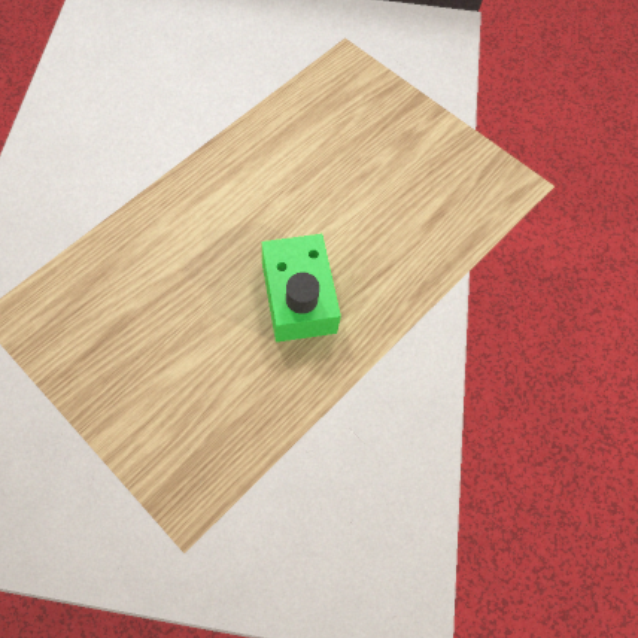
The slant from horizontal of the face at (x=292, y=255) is 1 degree.
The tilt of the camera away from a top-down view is 25 degrees.
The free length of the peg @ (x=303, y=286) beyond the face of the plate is 2.6 cm.
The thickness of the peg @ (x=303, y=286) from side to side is 3.1 cm.
